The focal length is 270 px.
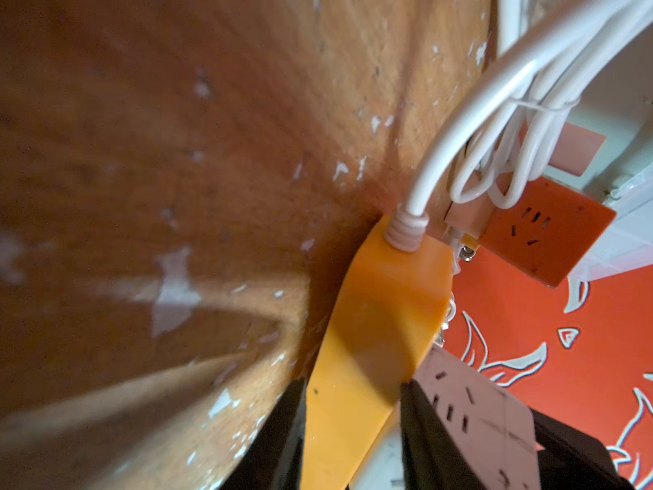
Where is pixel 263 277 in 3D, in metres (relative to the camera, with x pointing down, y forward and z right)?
(0.008, 0.075, -0.017)

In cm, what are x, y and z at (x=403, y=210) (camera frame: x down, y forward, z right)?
(-1.0, 8.7, 2.5)

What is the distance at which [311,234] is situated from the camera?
82 mm

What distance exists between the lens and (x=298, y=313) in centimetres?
10.4

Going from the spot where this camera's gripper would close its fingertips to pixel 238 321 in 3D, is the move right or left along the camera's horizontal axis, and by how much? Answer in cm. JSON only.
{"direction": "left", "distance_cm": 3.1}

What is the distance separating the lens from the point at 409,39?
6.9cm

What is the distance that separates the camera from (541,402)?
1.769ft

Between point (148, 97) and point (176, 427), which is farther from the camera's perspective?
point (176, 427)

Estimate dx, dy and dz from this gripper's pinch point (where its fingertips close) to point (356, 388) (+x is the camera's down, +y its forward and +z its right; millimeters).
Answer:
(1, 4, 3)

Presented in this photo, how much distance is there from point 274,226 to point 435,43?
7.0cm

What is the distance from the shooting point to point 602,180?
0.245 m

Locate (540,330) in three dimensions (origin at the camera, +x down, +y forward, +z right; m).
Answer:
(0.170, 0.549, 0.453)

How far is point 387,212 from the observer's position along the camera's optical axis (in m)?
0.120

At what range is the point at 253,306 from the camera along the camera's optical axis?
7.9 cm

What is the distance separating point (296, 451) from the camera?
0.281ft

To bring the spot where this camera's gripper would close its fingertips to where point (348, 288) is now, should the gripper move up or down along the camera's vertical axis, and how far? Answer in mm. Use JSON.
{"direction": "up", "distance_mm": 35}

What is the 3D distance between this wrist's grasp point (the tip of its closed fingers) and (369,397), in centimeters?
0.9

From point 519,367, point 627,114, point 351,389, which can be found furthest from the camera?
point 519,367

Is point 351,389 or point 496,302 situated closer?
point 351,389

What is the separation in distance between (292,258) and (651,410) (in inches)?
29.86

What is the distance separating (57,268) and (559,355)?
74.0cm

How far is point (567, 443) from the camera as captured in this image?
0.133 metres

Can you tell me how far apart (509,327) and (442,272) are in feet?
2.072

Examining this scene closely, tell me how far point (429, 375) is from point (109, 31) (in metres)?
0.133

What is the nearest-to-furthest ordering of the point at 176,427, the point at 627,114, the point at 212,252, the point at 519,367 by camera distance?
the point at 212,252 → the point at 176,427 → the point at 627,114 → the point at 519,367

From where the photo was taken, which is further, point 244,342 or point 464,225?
point 464,225
